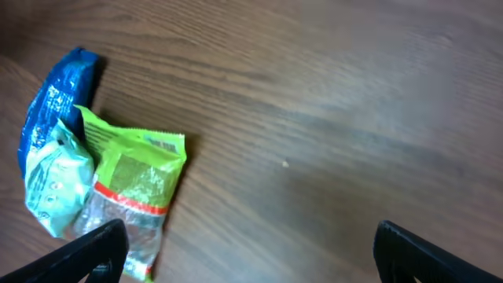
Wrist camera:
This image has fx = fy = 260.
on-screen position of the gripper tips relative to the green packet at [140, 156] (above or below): Below
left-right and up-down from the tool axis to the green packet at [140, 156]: Left by 11 centimeters / down by 5 centimeters
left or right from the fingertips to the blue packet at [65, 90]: Left
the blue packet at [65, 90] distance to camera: 28 centimeters
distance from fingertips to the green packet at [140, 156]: 19 centimeters
